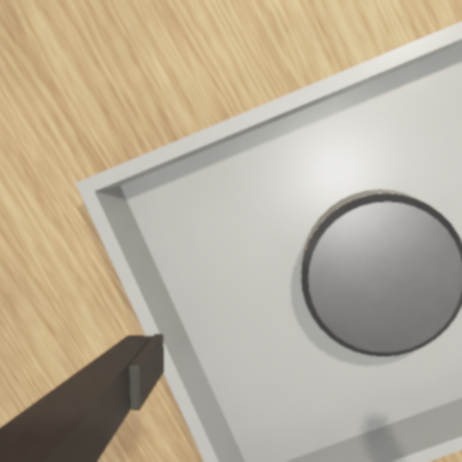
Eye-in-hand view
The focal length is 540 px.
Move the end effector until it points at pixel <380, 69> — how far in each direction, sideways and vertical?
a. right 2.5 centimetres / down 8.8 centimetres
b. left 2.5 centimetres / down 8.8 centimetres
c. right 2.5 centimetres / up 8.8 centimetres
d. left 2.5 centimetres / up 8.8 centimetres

c

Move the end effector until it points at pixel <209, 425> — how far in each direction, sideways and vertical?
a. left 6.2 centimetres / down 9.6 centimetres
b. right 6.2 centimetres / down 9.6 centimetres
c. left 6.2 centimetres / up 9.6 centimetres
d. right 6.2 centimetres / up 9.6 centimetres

a

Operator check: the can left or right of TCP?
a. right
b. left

a

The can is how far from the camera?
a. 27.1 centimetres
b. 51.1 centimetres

a

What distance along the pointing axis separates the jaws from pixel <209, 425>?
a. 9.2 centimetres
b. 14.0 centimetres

b

